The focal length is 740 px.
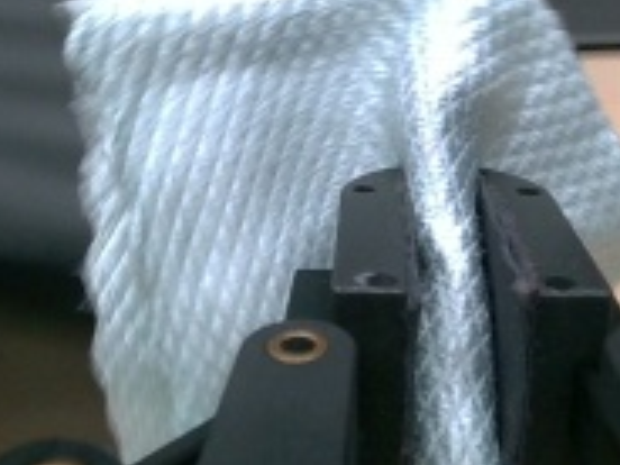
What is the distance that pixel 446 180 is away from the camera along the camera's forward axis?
86 millimetres

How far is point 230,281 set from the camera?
98 millimetres

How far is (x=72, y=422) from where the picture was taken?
253 millimetres

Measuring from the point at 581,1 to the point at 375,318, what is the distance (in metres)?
1.735

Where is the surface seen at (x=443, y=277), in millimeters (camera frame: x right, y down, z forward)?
(15, 5, 84)

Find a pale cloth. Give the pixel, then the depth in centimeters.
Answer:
(328, 160), 9.8 centimeters

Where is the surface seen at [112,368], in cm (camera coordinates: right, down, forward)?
(-2.6, 1.8, 10.1)

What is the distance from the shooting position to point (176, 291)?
99 millimetres

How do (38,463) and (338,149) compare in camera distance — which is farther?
(338,149)

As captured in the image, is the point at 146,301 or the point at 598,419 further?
the point at 146,301

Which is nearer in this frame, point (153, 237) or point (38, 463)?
point (38, 463)

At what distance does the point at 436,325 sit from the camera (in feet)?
0.267

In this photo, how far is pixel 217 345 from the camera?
0.321 feet

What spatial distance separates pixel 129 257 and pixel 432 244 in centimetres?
4.1

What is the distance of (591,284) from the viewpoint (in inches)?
2.68

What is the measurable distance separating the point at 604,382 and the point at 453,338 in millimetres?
19

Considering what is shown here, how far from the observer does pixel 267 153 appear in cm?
9.9
